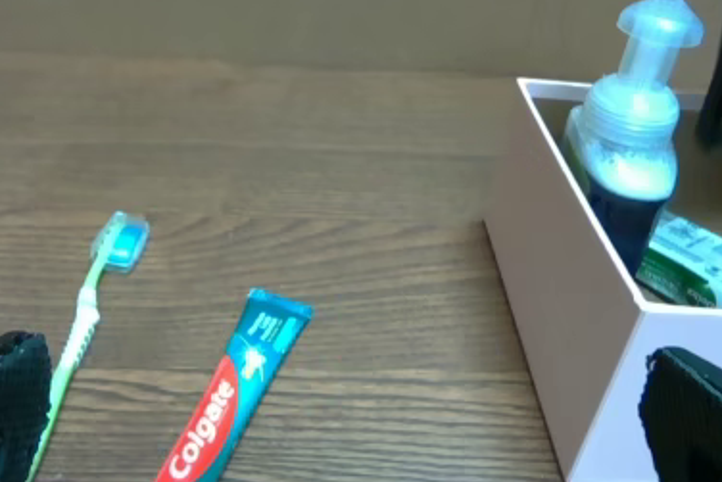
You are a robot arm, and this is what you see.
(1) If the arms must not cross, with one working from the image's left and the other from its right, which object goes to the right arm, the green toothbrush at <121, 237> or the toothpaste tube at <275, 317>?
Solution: the toothpaste tube
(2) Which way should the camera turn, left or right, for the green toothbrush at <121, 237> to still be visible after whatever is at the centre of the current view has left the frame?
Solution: left
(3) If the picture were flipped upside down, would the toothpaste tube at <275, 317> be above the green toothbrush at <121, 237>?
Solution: yes
